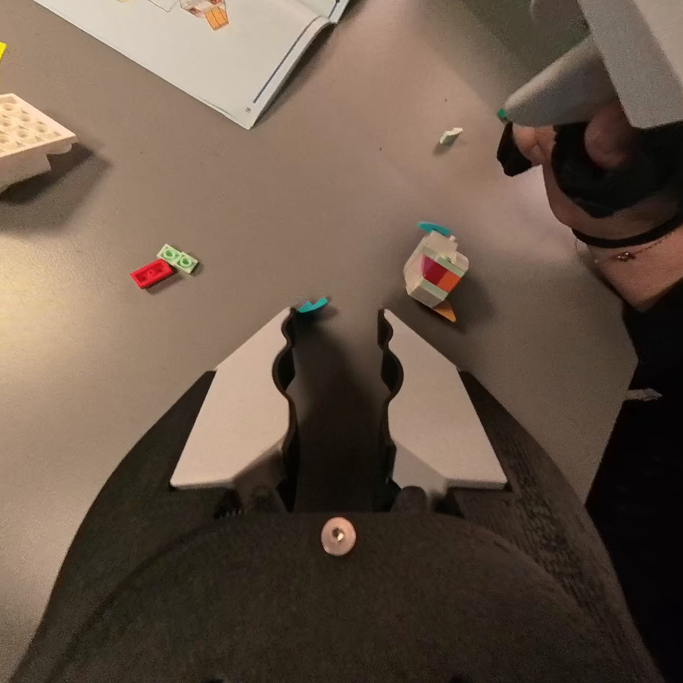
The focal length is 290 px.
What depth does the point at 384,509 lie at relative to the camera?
0.467 ft

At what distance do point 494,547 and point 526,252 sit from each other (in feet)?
0.714

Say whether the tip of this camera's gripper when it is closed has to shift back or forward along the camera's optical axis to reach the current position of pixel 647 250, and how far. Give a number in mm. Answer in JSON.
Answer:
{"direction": "forward", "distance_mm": 24}

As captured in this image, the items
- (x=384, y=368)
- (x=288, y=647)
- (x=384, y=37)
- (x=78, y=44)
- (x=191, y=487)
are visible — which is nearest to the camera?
(x=288, y=647)

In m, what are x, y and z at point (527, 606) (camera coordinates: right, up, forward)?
(0.028, -0.039, 0.043)

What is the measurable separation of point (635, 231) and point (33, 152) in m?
0.300

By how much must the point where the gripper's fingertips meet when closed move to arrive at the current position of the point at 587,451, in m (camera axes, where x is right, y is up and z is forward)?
(0.156, -0.085, 0.029)

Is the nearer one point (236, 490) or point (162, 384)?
point (236, 490)

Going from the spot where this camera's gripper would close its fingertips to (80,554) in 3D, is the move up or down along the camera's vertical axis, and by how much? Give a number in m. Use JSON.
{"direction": "down", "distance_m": 0.053}

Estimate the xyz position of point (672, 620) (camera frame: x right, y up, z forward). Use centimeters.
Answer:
(17.7, -14.9, 15.3)

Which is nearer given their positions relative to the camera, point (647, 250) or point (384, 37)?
point (647, 250)

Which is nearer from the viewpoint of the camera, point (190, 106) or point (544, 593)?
point (544, 593)

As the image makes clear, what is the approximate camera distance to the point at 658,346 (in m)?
0.203

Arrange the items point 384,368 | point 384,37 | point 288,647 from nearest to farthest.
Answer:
point 288,647, point 384,368, point 384,37

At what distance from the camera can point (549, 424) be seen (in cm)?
17.9

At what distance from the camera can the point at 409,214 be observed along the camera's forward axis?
0.190m

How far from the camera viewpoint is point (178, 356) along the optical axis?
13.6 centimetres

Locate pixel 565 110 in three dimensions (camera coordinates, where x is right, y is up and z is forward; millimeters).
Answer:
(78, 80, 100)

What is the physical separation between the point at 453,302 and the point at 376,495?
0.399ft

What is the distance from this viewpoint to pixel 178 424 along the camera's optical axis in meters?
0.075

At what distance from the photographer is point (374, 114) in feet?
0.664

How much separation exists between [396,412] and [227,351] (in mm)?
96

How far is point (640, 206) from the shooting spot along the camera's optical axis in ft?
0.447

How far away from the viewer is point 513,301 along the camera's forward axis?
0.640 ft

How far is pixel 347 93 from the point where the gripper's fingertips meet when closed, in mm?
166

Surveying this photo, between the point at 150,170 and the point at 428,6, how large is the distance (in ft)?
0.922

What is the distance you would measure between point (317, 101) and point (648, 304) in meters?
0.267
